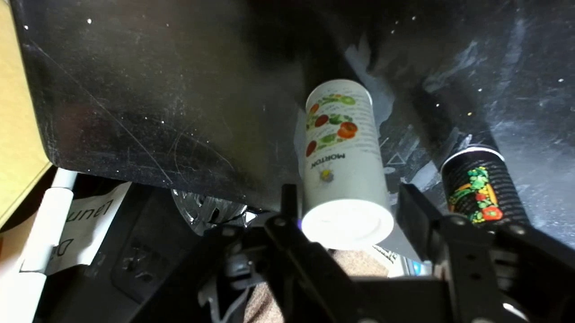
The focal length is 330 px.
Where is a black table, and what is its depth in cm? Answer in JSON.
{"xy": [148, 98], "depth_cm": 20.6}
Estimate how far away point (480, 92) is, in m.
0.19
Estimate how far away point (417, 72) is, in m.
0.18
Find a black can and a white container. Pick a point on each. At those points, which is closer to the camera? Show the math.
Black can: at (483, 188), depth ≈ 19.7 cm
White container: at (346, 179), depth ≈ 14.8 cm
Depths: 14.8 < 19.7
Answer: white container
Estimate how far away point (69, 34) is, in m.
0.18
